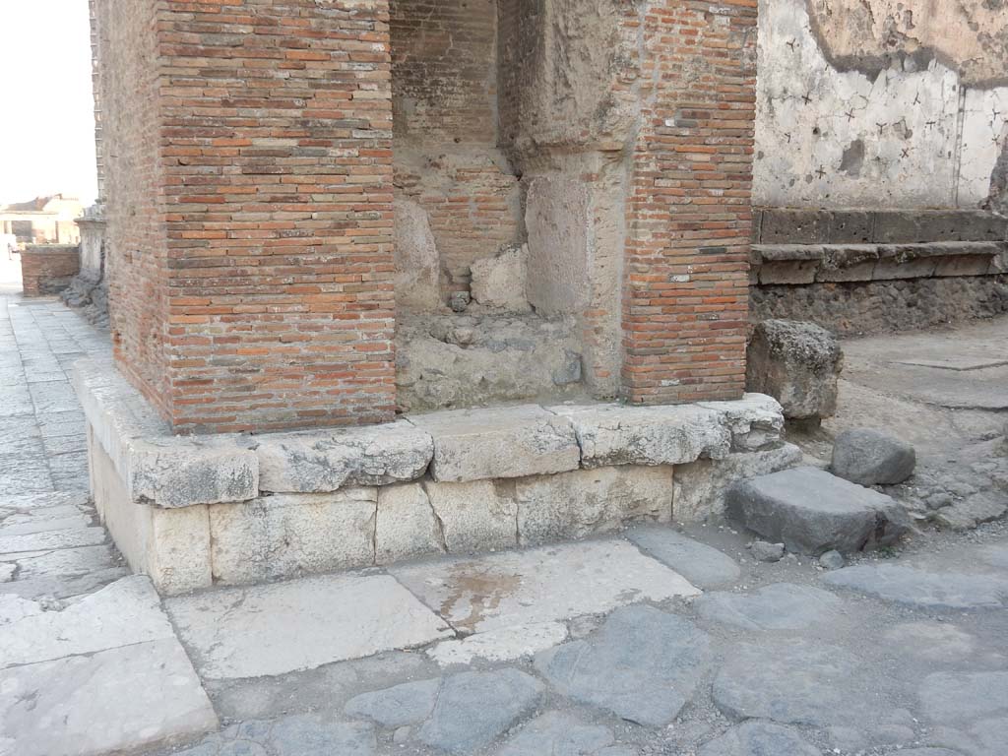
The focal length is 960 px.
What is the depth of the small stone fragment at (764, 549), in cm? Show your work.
Edge pixels: (748, 548), (784, 553)
Actual size: about 18.1 cm
Apparent size = sqrt((784 - 748)^2 + (553 - 548)^2) = 36 px
Distance = focal length * actual size / apparent size = 960 * 18.1 / 36 = 482.7 cm
